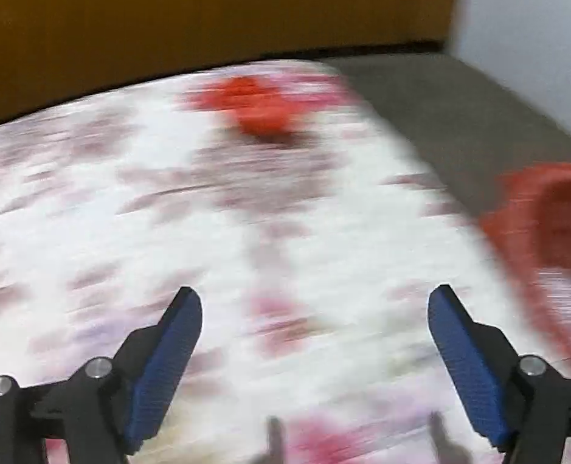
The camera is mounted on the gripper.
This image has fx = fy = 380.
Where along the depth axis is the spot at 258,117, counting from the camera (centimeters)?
about 33 cm
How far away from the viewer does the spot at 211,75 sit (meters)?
about 0.45 m
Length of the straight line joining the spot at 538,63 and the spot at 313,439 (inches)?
about 72 in
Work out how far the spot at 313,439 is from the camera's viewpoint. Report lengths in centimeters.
about 17 cm
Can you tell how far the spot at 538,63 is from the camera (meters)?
about 1.30 m
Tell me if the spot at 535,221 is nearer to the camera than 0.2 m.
nope
